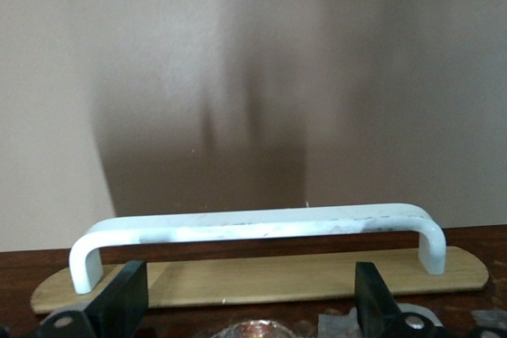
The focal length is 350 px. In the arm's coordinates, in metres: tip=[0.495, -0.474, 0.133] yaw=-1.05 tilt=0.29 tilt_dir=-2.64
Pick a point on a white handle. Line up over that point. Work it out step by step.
White handle: pixel (257, 230)
Where the gripper would land: (251, 270)
Error right in the picture ≈ 0.004 m
Error up in the picture ≈ 0.024 m
Picture right, in the arm's axes = (cos(yaw), sin(yaw)) = (cos(-1.05), sin(-1.05)) = (0.498, -0.867)
Picture up, in the arm's axes = (-sin(yaw), cos(yaw)) = (0.867, 0.498)
Move = error right × picture right + error up × picture up = 0.004 × (0.498, -0.867) + 0.024 × (0.867, 0.498) = (0.023, 0.008) m
Target = tip + move = (0.495, -0.474) + (0.023, 0.008) = (0.518, -0.466) m
Distance to move = √(0.023² + 0.008²) = 0.024 m
Lined up before moving (within 0.02 m)? 0.024 ≥ 0.02, so no
